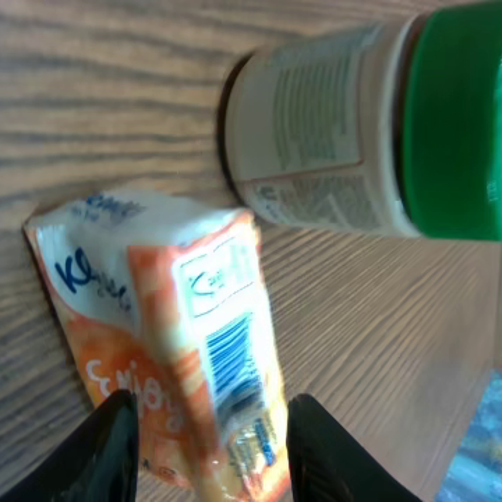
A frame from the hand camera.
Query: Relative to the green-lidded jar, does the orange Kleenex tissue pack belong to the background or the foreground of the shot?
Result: the foreground
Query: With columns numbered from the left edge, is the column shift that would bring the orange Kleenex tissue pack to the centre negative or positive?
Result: positive
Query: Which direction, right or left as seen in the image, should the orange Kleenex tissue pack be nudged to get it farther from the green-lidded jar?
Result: left
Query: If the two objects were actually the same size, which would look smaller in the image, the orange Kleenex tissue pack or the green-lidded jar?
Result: the green-lidded jar
